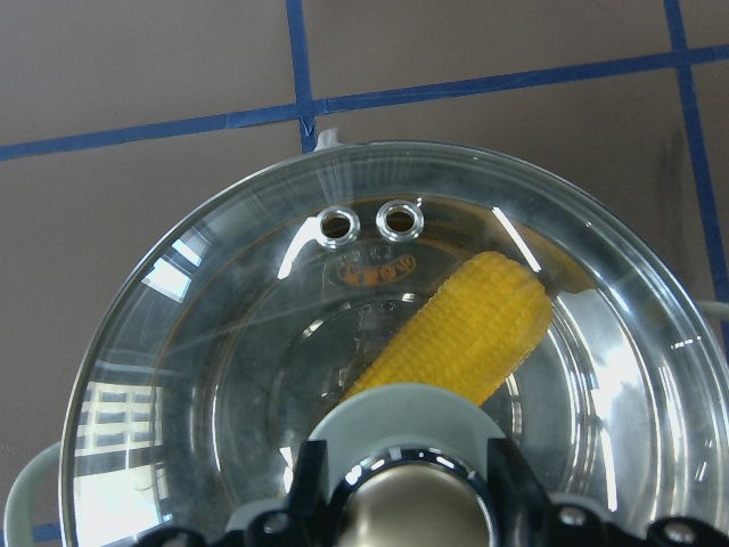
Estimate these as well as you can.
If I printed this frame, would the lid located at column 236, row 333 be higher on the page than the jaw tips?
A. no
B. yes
B

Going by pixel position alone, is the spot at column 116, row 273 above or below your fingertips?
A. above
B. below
A

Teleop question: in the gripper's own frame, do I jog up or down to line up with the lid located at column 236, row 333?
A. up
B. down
A

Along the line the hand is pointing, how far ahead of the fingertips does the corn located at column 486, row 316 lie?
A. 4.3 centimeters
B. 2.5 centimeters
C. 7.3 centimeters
C

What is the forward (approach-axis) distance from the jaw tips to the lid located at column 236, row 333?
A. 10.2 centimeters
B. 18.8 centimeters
A

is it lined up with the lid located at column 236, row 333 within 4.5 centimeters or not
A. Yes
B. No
B

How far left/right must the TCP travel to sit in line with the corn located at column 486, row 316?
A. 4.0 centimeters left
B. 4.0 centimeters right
B

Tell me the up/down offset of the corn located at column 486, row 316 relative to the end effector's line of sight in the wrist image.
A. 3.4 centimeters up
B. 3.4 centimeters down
A

